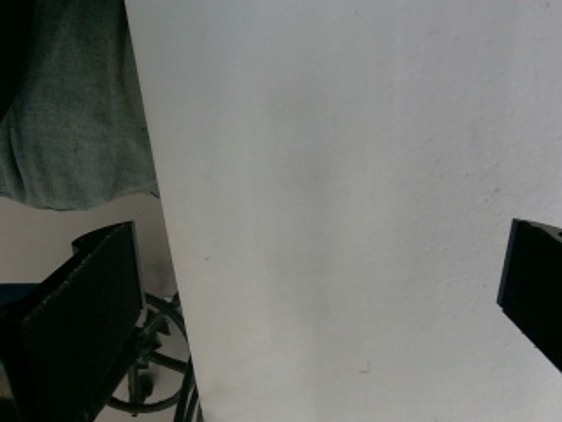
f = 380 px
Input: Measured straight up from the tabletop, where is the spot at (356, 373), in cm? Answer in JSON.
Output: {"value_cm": 0.0}
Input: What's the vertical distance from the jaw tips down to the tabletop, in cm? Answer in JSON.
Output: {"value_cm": 8.8}
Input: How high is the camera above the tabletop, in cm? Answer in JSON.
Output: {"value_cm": 19.4}
